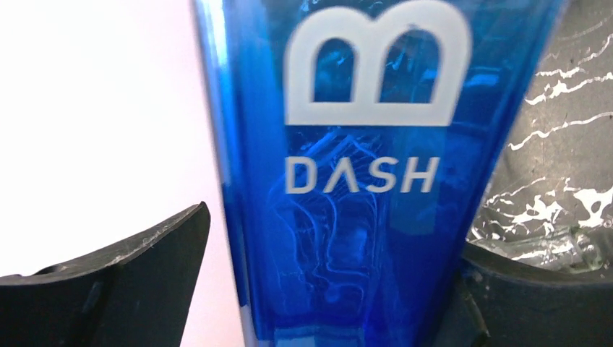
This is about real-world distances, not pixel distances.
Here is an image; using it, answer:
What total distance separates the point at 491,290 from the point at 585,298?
0.024m

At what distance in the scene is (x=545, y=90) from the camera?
9.93 inches

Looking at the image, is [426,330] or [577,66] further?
[577,66]

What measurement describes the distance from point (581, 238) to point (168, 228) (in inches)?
11.40

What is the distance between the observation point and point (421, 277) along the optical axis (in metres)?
0.087

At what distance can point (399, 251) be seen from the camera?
0.083m

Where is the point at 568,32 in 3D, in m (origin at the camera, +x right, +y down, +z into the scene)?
(0.206, -0.110, 0.237)

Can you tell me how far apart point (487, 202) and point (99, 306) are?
322mm

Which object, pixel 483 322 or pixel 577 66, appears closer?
pixel 483 322

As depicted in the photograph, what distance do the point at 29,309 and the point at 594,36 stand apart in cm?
33.5

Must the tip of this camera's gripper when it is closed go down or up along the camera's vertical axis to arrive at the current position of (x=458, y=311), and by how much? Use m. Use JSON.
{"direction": "down", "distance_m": 0.019}

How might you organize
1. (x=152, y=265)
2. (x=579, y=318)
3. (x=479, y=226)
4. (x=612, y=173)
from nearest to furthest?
(x=579, y=318), (x=152, y=265), (x=612, y=173), (x=479, y=226)

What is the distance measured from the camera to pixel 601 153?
222mm

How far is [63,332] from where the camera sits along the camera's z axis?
0.202 feet

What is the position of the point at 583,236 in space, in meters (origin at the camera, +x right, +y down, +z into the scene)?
(0.214, 0.045, 0.234)

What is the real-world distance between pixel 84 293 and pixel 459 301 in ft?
0.300

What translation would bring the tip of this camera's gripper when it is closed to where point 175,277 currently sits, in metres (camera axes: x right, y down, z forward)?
(-0.044, 0.019, -0.036)

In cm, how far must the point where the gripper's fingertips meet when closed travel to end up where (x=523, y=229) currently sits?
23.4

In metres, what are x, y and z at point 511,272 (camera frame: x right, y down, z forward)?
(0.049, 0.022, 0.072)

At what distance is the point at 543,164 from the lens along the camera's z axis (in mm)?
255

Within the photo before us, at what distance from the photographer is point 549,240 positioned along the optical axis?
0.253 metres

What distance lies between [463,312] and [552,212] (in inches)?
9.21

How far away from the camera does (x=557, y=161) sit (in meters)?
0.247

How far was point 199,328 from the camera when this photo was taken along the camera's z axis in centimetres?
50.0

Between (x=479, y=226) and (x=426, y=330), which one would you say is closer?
(x=426, y=330)

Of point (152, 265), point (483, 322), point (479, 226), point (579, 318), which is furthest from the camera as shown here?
point (479, 226)

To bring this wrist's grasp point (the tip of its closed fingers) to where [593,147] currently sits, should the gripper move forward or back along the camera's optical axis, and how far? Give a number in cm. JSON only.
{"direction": "forward", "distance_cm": 7.7}
